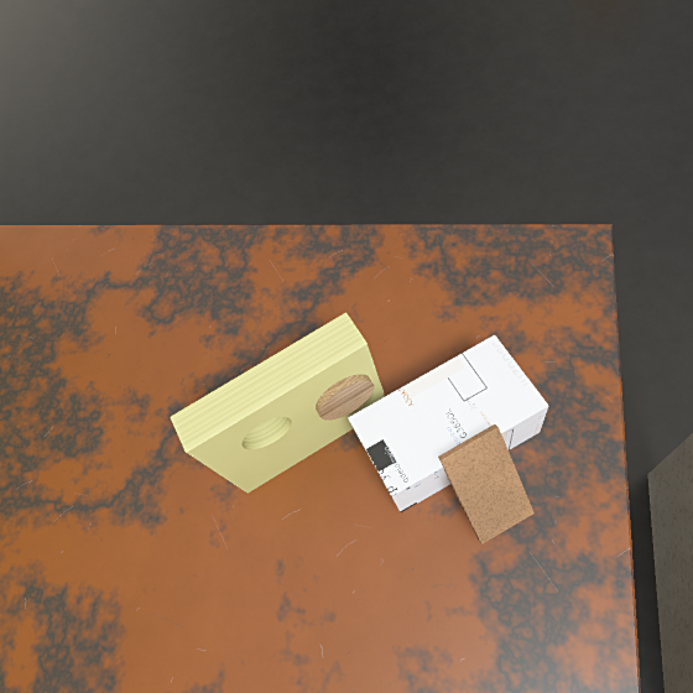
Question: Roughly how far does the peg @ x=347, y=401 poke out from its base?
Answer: About 0.7 centimetres.

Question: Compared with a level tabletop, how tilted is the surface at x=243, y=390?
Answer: About 0 deg.

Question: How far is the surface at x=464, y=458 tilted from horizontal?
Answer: About 53 deg.

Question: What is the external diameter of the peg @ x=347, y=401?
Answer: About 4.7 centimetres.

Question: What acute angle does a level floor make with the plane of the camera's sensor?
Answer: About 28 deg.

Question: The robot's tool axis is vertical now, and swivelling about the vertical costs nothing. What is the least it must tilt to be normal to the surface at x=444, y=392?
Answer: About 0 deg.

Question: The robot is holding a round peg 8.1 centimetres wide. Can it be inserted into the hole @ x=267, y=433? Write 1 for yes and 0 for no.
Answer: 0

